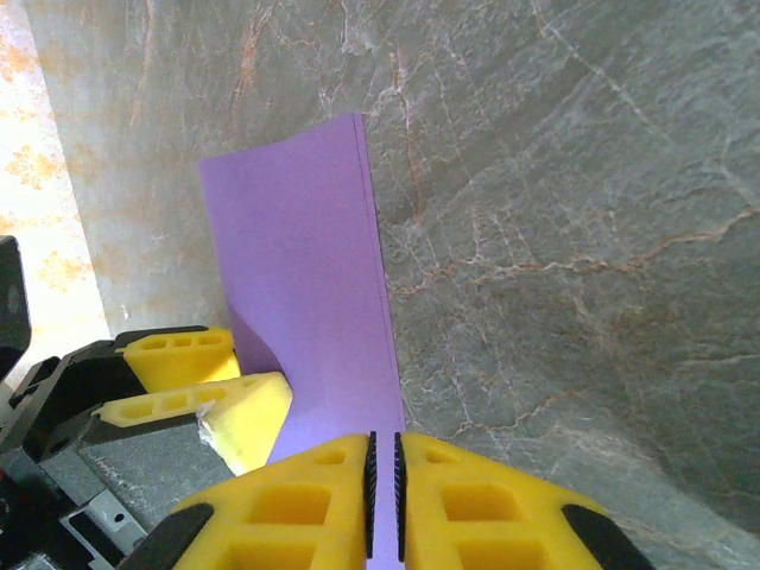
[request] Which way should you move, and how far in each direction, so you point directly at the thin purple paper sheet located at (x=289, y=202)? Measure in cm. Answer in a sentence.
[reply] To line the gripper up with the thin purple paper sheet, it should move 3.5 centimeters left and 2.5 centimeters up.
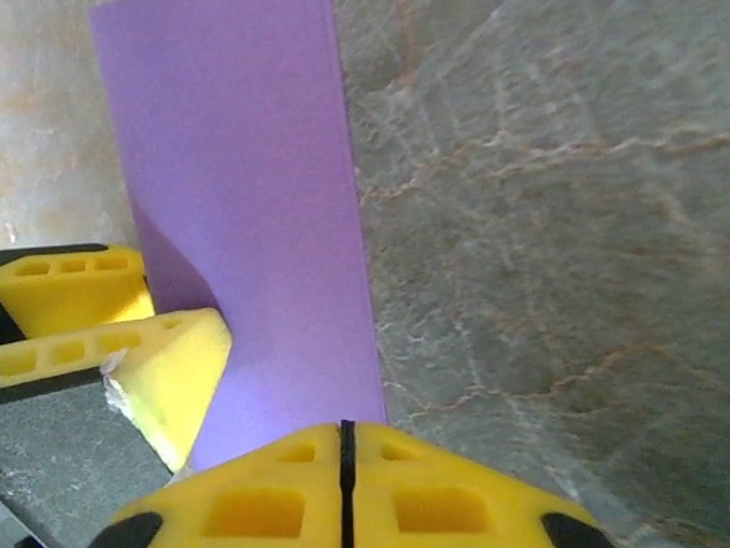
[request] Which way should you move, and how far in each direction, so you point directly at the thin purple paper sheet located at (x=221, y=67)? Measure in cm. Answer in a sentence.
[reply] To line the gripper up with the thin purple paper sheet, it should move 3.2 centimeters left and 4.8 centimeters up.
